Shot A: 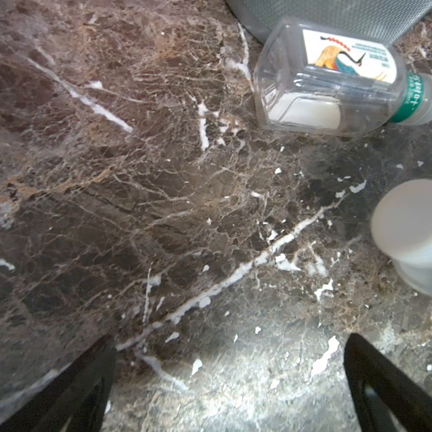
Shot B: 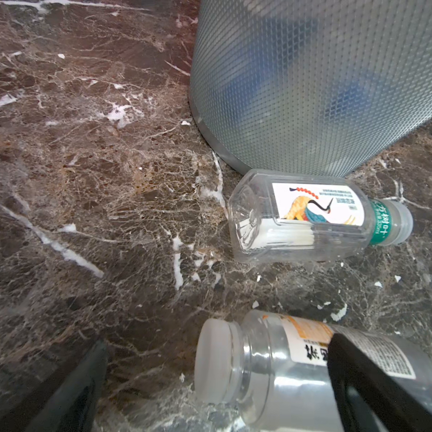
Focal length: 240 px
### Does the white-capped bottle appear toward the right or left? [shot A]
right

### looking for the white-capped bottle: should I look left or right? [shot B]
right

